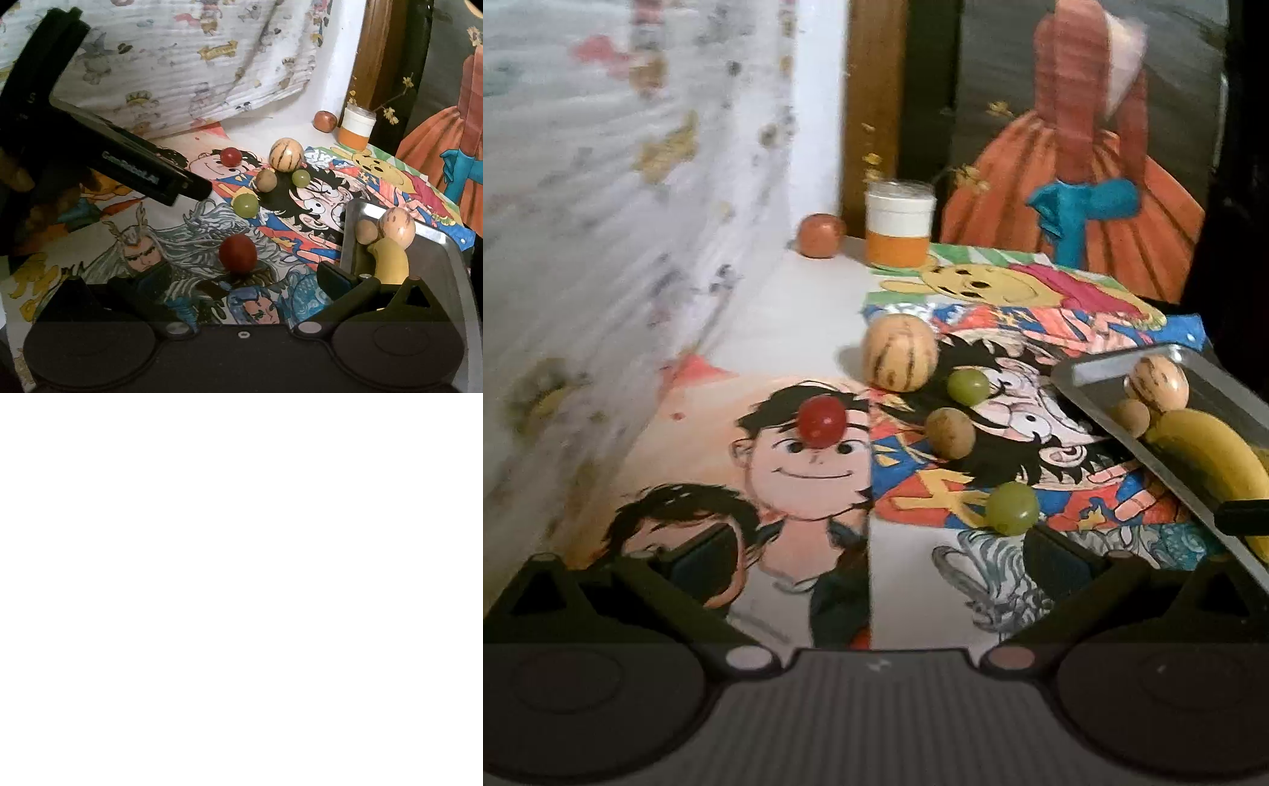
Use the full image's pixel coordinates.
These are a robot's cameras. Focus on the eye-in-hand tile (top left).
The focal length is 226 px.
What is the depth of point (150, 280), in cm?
9.7
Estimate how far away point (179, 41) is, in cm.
23.4
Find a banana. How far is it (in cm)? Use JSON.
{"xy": [389, 260], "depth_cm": 16.4}
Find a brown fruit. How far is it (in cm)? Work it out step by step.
Pixel: (266, 179)
Edge pixels: (264, 168), (266, 192)
Apparent size = sqrt((266 - 264)^2 + (192 - 168)^2) = 24 px
Physical size ≈ 2.9 cm
Distance from the camera = focal length * physical size / apparent size = 226 * 2.9 / 24 = 27.3 cm
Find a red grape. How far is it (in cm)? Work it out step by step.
Pixel: (230, 157)
Edge pixels: (220, 157), (242, 157)
Apparent size = 242 - 220 = 22 px
Physical size ≈ 3.1 cm
Distance from the camera = focal length * physical size / apparent size = 226 * 3.1 / 22 = 31.8 cm
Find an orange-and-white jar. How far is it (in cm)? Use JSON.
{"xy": [358, 128], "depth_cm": 46.8}
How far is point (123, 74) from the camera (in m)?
0.216
